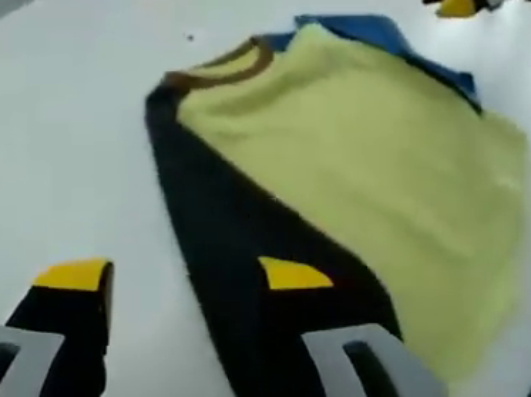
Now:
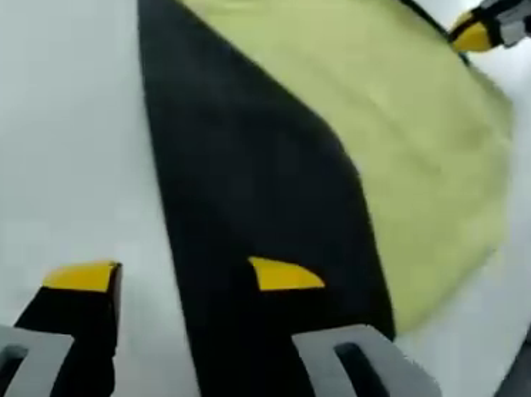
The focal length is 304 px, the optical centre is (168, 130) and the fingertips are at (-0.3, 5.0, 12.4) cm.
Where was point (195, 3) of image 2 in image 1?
[209, 131]
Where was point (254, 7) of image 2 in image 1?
[268, 120]
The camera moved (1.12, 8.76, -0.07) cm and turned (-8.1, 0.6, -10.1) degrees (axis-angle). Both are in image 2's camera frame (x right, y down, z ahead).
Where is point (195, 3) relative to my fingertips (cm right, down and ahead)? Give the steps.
Same point in image 1: (209, 131)
Lens distortion: too large to triangulate
Depth: about 26.8 cm
Right of the camera: about 2.5 cm
Down from the camera: about -11.9 cm
Offset = (right, down, depth) - fingertips = (2.5, -11.9, 26.8) - (-0.3, 5.0, 12.4) = (2.8, -16.9, 14.4) cm
Is that point where the fingertips would close? no
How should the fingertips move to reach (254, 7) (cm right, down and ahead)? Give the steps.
Same point in image 1: (268, 120)
Lens distortion: too large to triangulate
Depth: about 26.7 cm
Right of the camera: about 8.2 cm
Down from the camera: about -11.7 cm
Offset = (right, down, depth) - fingertips = (8.2, -11.7, 26.7) - (-0.3, 5.0, 12.4) = (8.5, -16.7, 14.3) cm
Is that point where the fingertips would close? no
